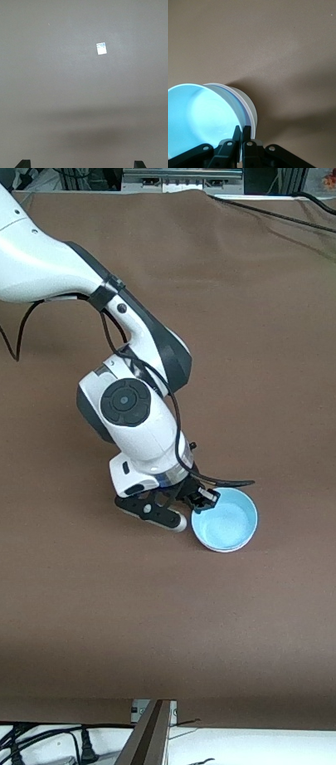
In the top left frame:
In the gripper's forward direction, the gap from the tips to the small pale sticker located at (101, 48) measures 0.340m.
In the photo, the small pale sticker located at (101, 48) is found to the right of the gripper.
